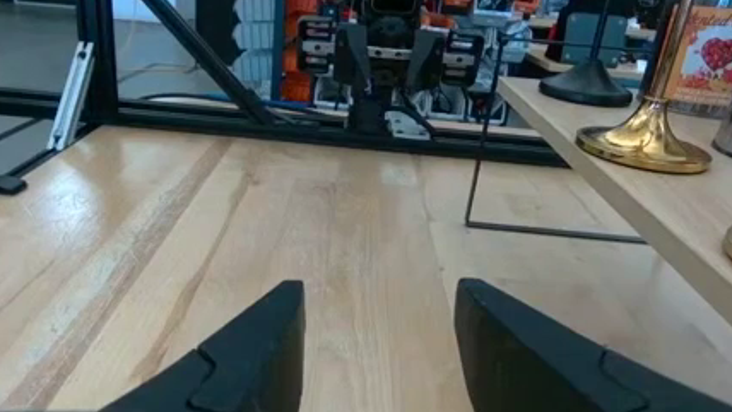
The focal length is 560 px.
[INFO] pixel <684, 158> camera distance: 29.3 cm
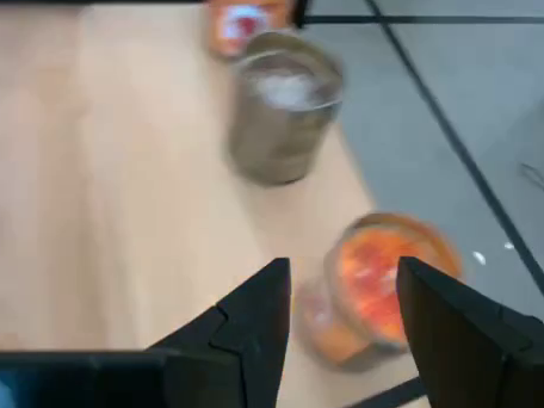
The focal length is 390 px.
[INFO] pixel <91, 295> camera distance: 39.7 cm
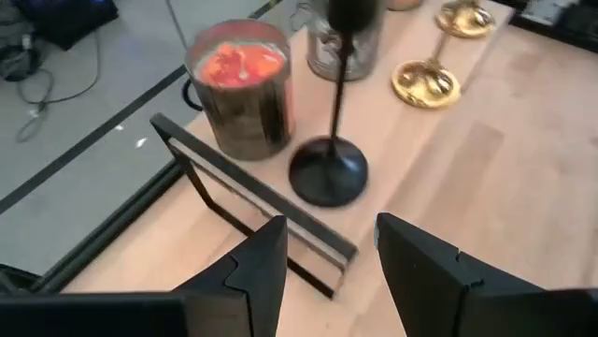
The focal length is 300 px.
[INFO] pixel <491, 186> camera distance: 42.7 cm
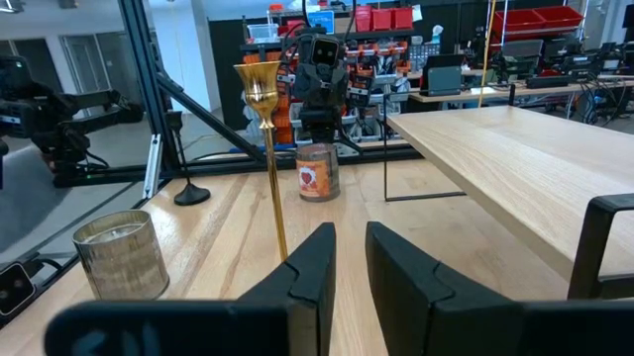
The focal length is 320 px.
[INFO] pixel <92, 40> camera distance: 402.2 cm
